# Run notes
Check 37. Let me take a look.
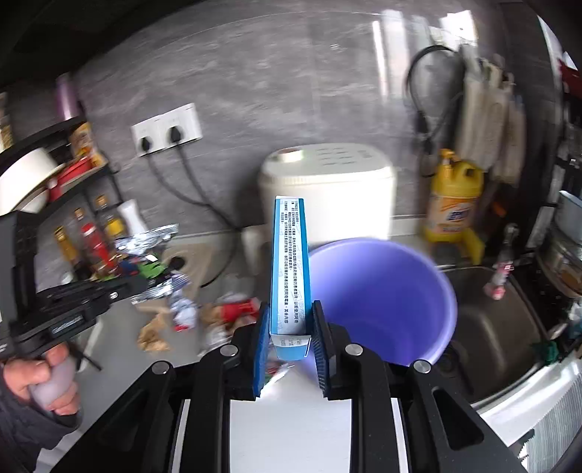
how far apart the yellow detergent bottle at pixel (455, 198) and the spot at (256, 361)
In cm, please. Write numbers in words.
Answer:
fifty-five centimetres
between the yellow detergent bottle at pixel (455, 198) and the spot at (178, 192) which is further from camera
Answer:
the spot at (178, 192)
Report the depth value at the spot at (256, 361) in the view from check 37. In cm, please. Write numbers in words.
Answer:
seven centimetres
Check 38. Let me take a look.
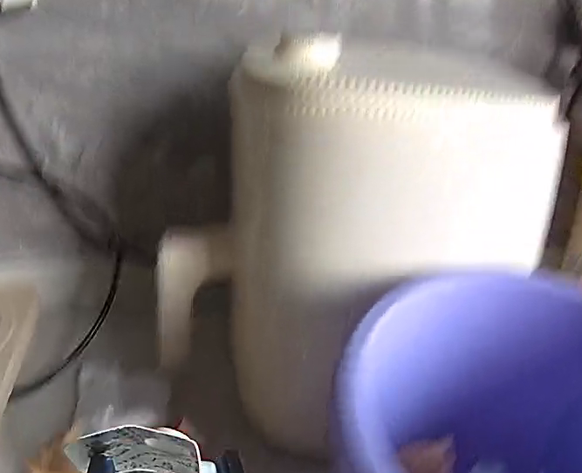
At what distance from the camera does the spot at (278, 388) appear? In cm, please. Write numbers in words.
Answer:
thirty-four centimetres
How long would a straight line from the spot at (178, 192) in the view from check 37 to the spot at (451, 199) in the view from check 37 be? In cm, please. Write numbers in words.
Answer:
sixty-seven centimetres
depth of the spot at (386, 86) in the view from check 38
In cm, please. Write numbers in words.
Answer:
twenty-five centimetres
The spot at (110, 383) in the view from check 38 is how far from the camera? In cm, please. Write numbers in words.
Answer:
thirty-nine centimetres
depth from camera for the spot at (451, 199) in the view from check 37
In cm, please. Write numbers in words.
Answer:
forty-three centimetres
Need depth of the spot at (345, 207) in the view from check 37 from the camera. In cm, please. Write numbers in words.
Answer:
twenty-eight centimetres
